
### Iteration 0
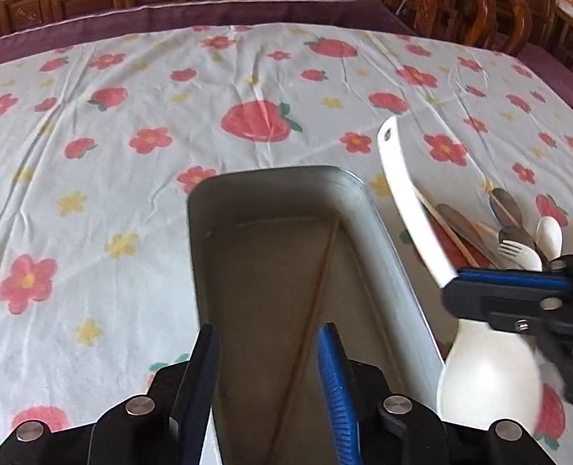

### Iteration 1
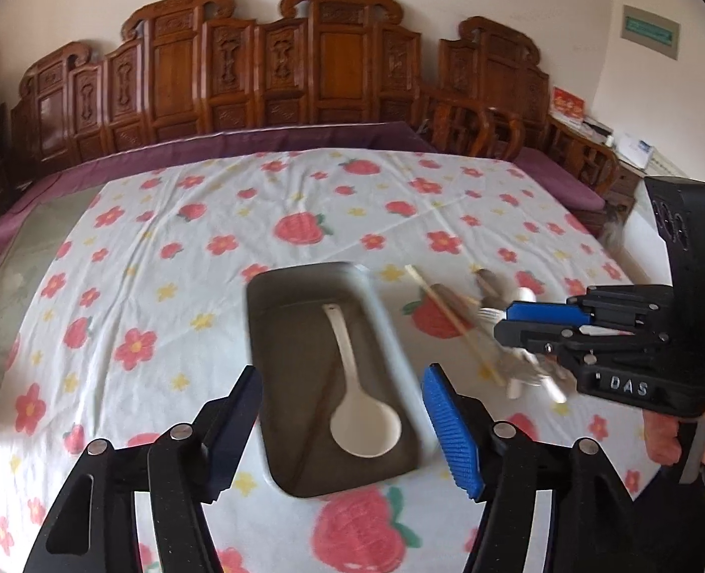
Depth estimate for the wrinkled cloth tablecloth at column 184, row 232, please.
41.5 cm.

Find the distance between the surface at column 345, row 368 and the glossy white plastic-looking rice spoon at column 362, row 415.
5.0 cm.

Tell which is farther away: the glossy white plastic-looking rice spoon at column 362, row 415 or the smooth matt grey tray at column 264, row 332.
The smooth matt grey tray.

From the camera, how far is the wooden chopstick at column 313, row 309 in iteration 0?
25.1 cm.

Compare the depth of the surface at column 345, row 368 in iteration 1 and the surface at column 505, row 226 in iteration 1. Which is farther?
The surface at column 505, row 226 in iteration 1.

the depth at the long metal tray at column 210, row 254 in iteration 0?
27.1 cm.

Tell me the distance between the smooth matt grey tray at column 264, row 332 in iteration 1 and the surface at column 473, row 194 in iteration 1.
49.3 cm.

